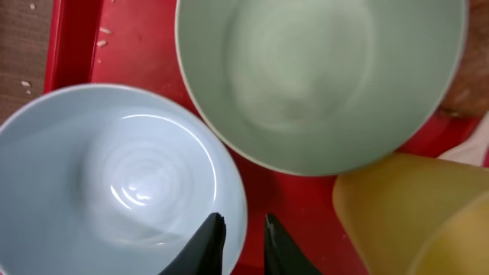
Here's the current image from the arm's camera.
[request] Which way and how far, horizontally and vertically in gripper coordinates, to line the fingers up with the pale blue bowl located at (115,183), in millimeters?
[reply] left by 81 mm, down by 23 mm
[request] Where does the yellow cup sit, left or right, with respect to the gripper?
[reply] right
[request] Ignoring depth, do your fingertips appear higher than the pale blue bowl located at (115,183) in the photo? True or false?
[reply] false
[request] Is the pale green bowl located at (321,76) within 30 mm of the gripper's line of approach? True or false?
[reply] false
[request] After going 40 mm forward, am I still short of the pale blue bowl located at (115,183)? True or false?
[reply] true
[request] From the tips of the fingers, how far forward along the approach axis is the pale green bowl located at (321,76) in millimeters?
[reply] 83 mm
